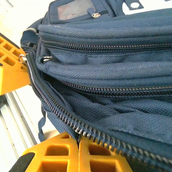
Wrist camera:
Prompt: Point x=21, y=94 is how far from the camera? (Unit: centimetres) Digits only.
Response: 37.1

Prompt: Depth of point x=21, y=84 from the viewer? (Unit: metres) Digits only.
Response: 0.142

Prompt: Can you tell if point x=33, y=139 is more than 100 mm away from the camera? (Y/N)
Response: Y

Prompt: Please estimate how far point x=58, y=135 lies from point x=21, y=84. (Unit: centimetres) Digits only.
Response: 8.6

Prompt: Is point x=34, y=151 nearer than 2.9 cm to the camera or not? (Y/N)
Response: N

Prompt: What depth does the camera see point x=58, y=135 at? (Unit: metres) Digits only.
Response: 0.081

